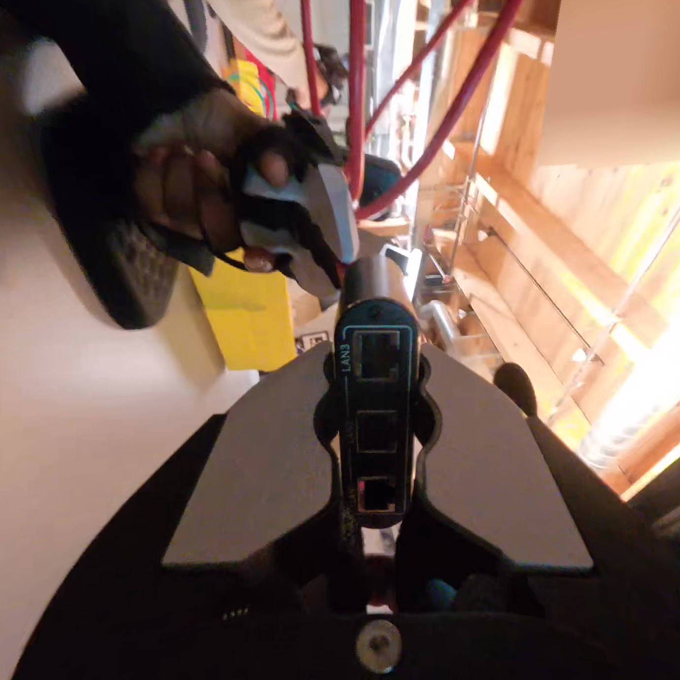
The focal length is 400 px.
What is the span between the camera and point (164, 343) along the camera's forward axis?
35.8 centimetres

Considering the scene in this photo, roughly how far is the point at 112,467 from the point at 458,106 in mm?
278

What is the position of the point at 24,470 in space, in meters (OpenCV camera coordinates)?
(-0.123, 0.052, 0.166)

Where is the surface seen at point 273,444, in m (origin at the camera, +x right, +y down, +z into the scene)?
(-0.014, 0.023, 0.086)

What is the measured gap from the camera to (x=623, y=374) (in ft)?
10.125

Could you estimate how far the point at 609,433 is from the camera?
226.6cm

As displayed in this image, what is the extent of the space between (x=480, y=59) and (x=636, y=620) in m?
0.257

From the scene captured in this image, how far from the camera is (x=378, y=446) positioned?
0.112m

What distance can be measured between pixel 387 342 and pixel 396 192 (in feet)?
0.633

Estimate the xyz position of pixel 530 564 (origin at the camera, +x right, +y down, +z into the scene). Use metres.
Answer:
(0.031, 0.036, 0.058)

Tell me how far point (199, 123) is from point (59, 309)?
0.123m

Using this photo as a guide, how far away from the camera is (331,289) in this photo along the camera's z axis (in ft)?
0.668

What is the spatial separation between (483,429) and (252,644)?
2.38 inches

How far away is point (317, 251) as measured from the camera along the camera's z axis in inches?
8.75

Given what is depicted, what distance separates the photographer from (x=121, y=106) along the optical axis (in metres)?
0.243

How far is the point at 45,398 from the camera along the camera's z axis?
187 mm

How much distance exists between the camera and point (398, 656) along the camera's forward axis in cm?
4.6

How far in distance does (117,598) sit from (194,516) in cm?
1.5
